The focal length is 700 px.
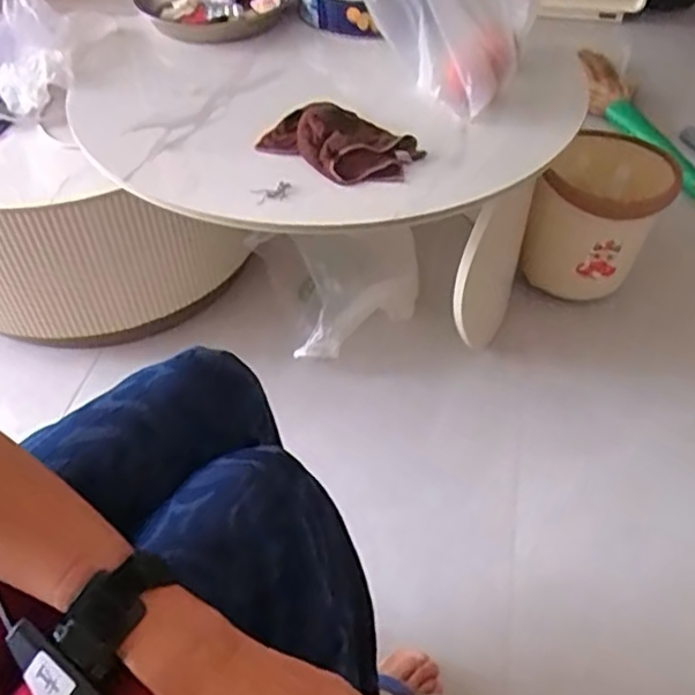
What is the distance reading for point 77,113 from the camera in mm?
1061

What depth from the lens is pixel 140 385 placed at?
54.6 cm

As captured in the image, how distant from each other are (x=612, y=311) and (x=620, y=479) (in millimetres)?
394

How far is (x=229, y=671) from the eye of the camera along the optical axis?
1.272 feet

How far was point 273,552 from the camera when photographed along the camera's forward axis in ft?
1.596

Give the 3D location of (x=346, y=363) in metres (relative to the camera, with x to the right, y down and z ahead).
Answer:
(-0.001, 0.028, 1.245)

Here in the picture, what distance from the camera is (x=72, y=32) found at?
47.53 inches

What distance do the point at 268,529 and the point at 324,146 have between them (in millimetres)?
572

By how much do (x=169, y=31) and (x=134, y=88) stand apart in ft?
0.456

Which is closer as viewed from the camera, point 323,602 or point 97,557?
point 97,557

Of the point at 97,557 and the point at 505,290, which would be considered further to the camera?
the point at 505,290

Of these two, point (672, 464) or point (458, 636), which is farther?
point (672, 464)

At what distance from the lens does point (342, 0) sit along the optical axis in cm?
113.0

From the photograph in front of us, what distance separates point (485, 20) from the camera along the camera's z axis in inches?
38.89

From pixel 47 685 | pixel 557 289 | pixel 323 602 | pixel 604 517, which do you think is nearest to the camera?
pixel 47 685

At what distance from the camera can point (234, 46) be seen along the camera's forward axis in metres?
1.133

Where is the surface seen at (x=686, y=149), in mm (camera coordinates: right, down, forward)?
(805, -470, 1671)

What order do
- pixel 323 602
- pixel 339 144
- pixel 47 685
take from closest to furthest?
pixel 47 685
pixel 323 602
pixel 339 144

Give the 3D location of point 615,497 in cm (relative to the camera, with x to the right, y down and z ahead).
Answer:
(43.0, 23.9, 112.6)

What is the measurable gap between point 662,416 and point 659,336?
0.787 feet

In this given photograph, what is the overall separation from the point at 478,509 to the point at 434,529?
0.257ft

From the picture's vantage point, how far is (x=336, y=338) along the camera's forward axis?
1.235 metres

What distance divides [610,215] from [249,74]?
2.064ft
